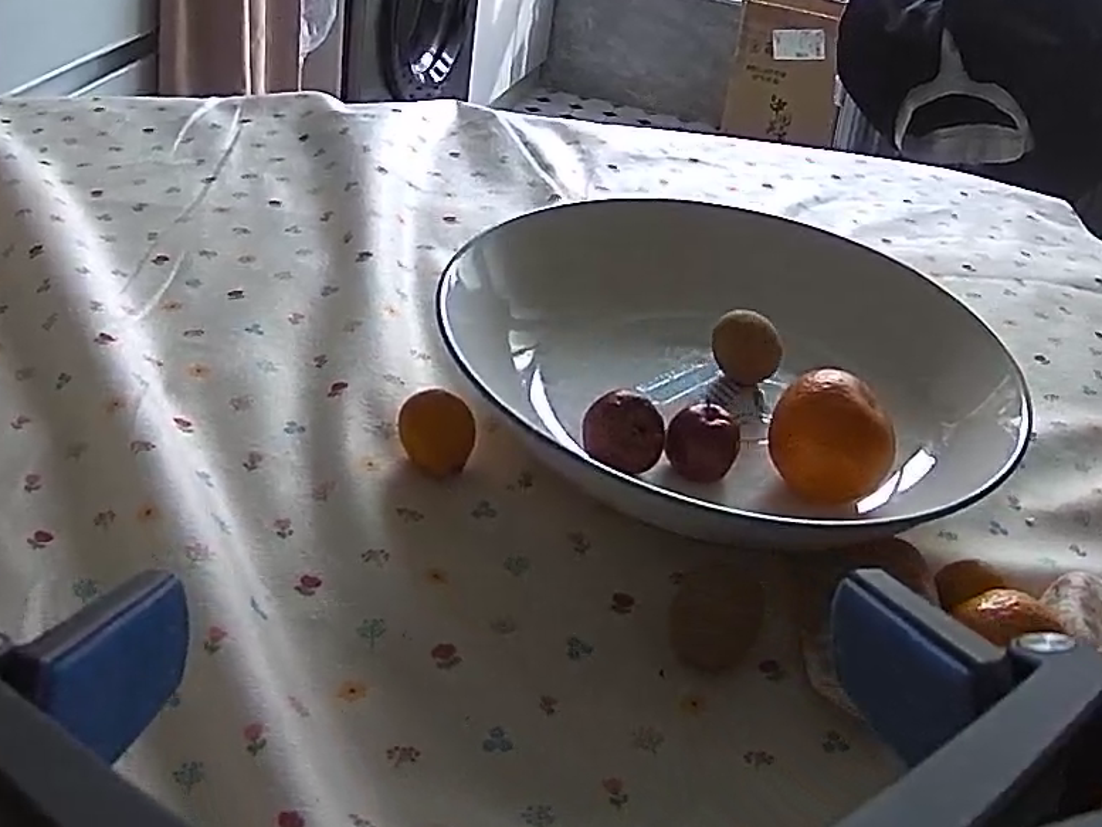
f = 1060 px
is the orange near (828,424) left or right of the white bowl near (569,302) in this picture? right
Would you say the orange near (828,424) is narrower than 20 mm? Reply YES or NO. NO
